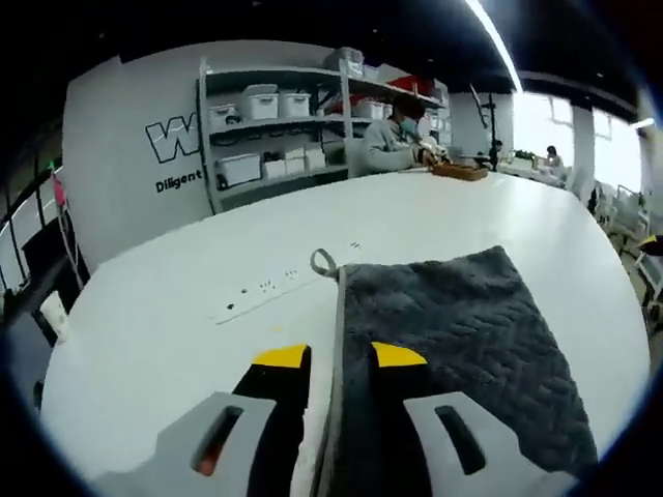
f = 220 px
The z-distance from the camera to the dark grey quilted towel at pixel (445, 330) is 15.9 centimeters.
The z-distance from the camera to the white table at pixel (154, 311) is 24.8 centimeters.
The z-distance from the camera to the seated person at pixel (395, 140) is 129.6 centimeters.
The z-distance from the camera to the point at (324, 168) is 231.9 centimeters.
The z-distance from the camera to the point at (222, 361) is 17.9 centimeters.
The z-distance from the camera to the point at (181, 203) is 186.5 centimeters.
